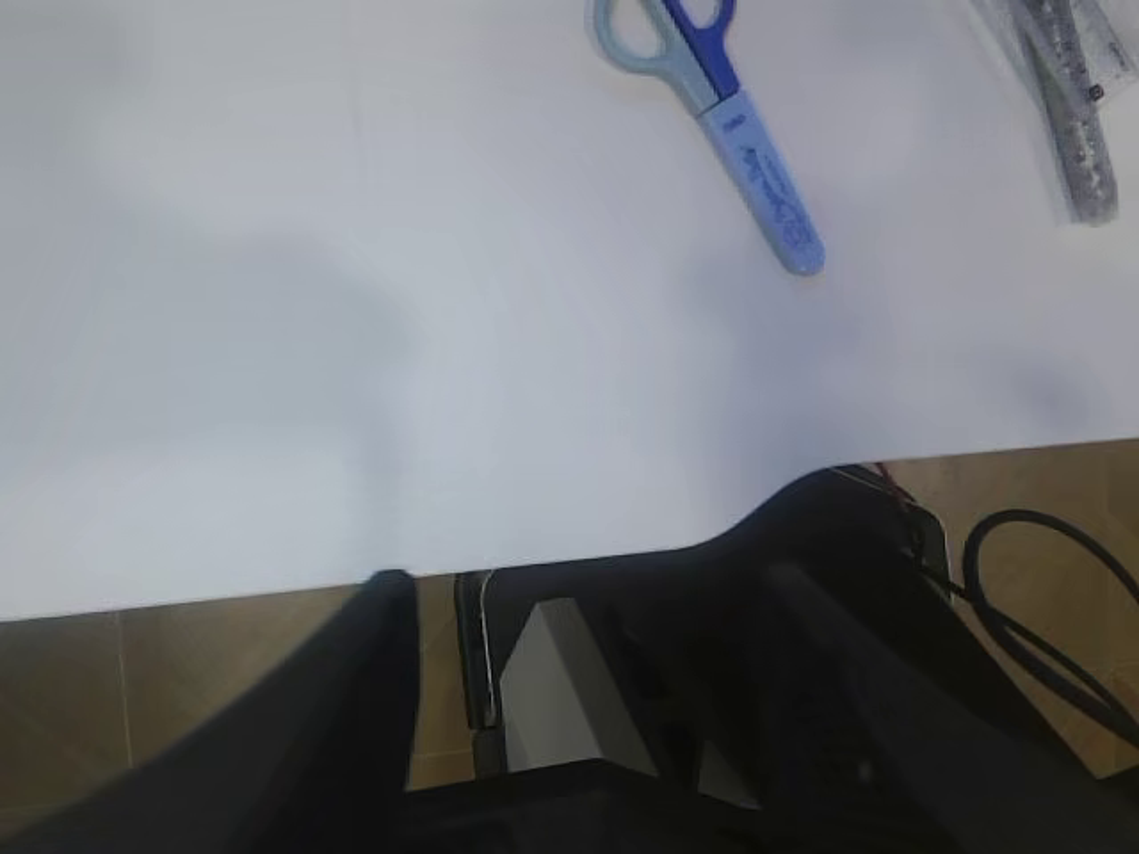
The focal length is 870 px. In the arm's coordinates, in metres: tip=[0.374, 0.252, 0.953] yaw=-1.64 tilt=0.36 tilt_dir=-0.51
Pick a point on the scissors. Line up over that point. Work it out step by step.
Scissors: pixel (694, 63)
Where the gripper would land: (494, 465)
Gap right in the image ≈ 0.068 m
Gap up in the image ≈ 0.139 m
Image right, in the arm's axes = (cos(yaw), sin(yaw)) = (cos(-1.64), sin(-1.64)) = (-0.069, -0.998)
Image up, in the arm's axes = (-sin(yaw), cos(yaw)) = (0.998, -0.069)
Move = gap right * image right + gap up * image up = 0.068 * (-0.069, -0.998) + 0.139 * (0.998, -0.069) = (0.134, -0.077) m
New position = tip + move = (0.374, 0.252) + (0.134, -0.077) = (0.508, 0.175) m
Distance to move = sqrt(0.134^2 + (-0.077)^2) = 0.155 m
Lined up before moving (within 0.02 m)? 0.155 >= 0.02, so no
